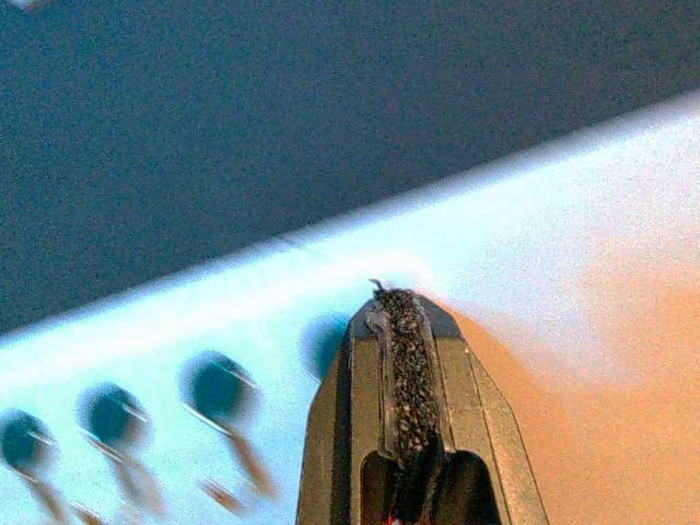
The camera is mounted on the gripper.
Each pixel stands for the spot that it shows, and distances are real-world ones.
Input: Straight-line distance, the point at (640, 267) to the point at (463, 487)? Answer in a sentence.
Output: The distance of the point at (640, 267) from the point at (463, 487) is about 0.067 metres.
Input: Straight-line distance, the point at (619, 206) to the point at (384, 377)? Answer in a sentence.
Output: The distance of the point at (619, 206) from the point at (384, 377) is about 0.071 metres.
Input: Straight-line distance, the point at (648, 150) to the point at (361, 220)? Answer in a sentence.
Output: The distance of the point at (648, 150) from the point at (361, 220) is about 0.072 metres.
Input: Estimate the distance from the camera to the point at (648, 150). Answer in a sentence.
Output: Looking through the camera, the point at (648, 150) is about 0.104 metres away.
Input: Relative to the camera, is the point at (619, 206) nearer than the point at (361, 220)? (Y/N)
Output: Y.
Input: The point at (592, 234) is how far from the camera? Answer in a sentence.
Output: From the lens, the point at (592, 234) is about 0.104 metres away.
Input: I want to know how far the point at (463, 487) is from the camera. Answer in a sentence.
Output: In camera coordinates, the point at (463, 487) has a depth of 0.068 metres.
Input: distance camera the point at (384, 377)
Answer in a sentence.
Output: Along the camera's viewing axis, the point at (384, 377) is 0.077 metres out.
